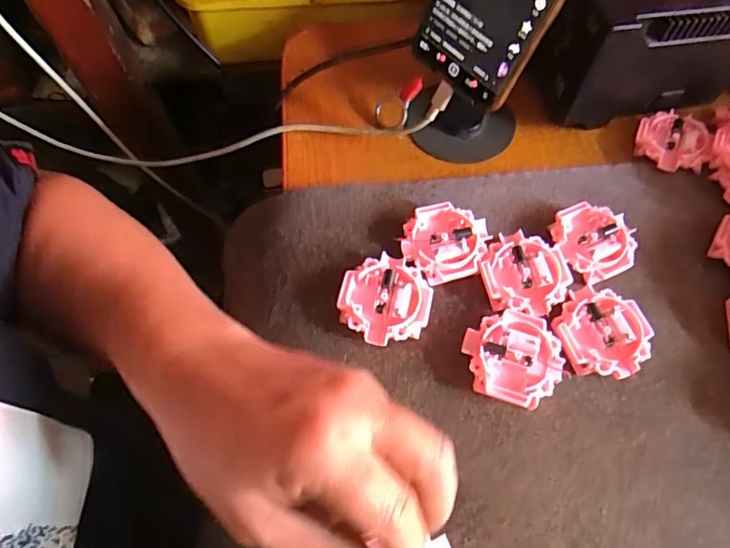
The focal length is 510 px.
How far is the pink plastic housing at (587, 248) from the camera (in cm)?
33.0
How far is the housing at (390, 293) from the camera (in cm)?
30.1
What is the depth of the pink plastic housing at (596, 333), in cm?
29.9
